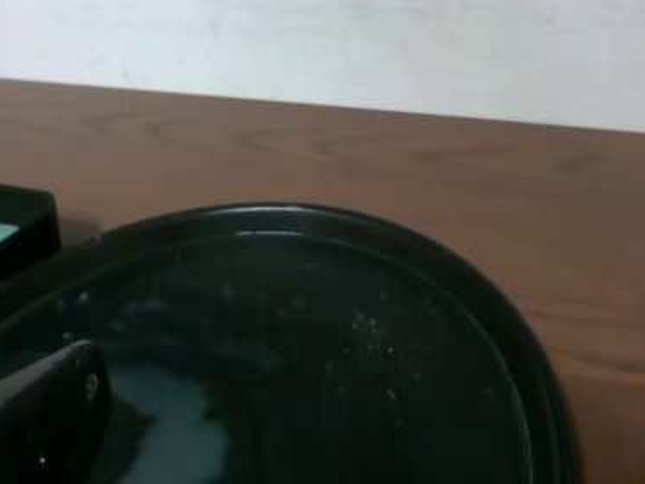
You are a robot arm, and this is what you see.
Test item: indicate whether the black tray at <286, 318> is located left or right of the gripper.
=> left
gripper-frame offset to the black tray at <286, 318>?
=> left: 5.6cm; down: 14.5cm; forward: 20.4cm
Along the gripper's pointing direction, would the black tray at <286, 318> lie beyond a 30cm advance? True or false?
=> false
